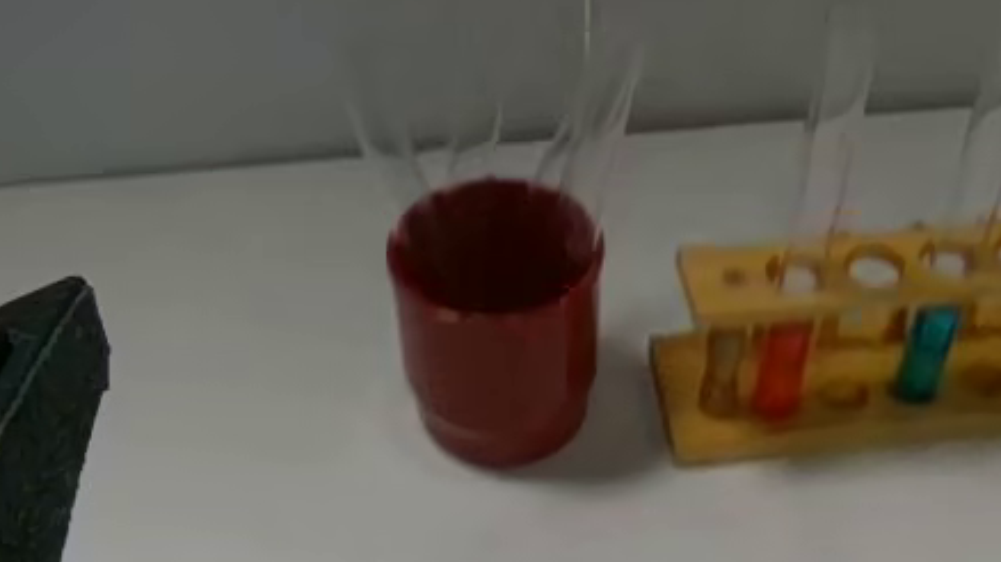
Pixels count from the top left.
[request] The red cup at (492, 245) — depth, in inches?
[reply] About 23 inches.
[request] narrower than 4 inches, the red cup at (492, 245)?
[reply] Yes
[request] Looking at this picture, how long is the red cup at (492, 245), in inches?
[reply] Approximately 4 inches.
